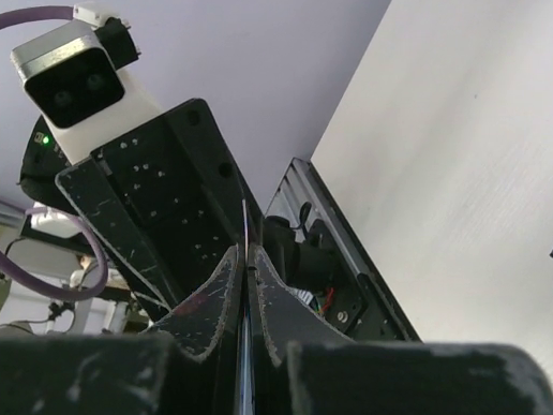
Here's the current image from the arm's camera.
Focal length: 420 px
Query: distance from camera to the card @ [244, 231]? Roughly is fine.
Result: The card @ [244, 231] sits about 8 in away.
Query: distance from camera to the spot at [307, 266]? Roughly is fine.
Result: The spot at [307, 266] sits about 22 in away.
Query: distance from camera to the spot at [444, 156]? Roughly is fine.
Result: The spot at [444, 156] sits about 18 in away.
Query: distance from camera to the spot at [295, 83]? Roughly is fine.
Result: The spot at [295, 83] sits about 30 in away.
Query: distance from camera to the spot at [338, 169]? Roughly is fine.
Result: The spot at [338, 169] sits about 26 in away.
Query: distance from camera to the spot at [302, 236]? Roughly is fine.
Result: The spot at [302, 236] sits about 28 in away.
